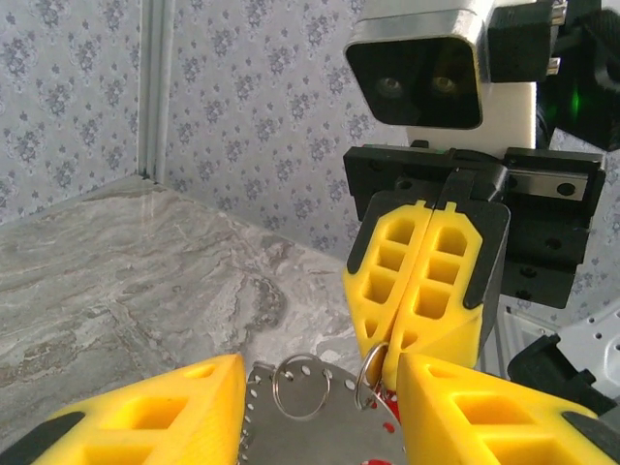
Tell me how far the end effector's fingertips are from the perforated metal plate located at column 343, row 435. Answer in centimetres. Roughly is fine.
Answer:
5
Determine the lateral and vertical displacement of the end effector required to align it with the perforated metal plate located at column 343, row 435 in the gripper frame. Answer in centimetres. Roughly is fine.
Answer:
1 right, 4 down
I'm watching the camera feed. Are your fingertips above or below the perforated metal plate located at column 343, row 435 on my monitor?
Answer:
above
